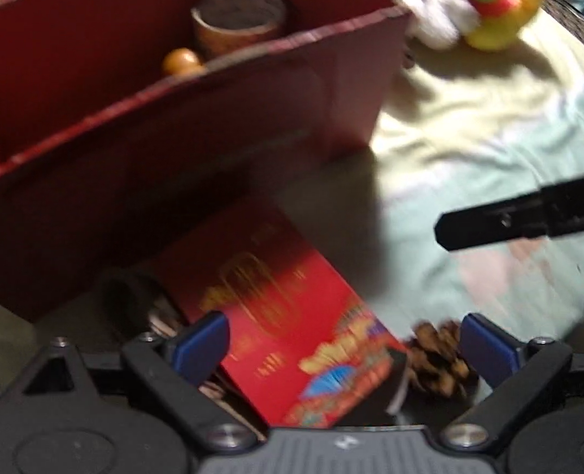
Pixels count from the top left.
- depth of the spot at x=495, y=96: 35.6 cm
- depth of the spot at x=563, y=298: 26.5 cm
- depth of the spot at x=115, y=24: 27.3 cm
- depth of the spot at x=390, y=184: 30.5 cm
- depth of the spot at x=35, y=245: 18.2 cm
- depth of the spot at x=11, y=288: 19.3 cm
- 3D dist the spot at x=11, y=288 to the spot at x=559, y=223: 27.6 cm
